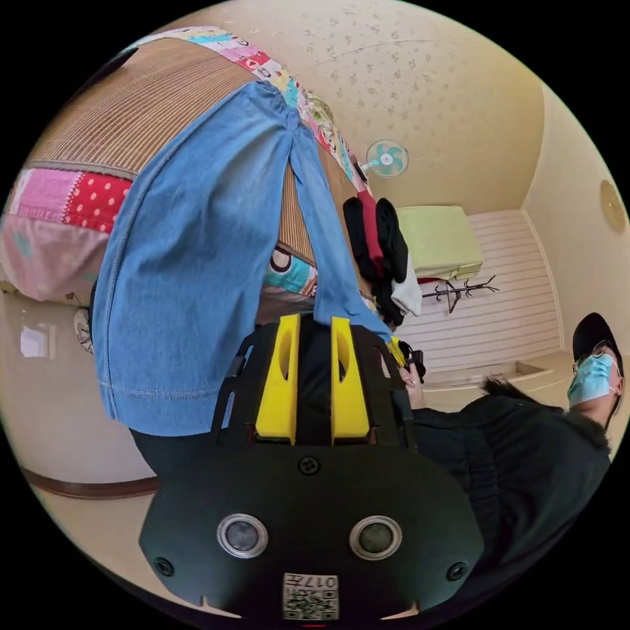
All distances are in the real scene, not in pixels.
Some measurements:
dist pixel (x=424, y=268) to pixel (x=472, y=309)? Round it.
About 1.0 m, straight-line.
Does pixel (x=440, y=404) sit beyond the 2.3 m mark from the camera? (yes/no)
No
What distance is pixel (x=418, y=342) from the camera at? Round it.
Maybe 2.5 m.
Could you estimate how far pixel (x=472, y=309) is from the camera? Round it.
Estimated at 2.1 m.
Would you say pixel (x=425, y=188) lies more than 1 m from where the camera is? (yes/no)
Yes
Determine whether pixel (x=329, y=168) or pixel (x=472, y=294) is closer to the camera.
It's pixel (x=329, y=168).
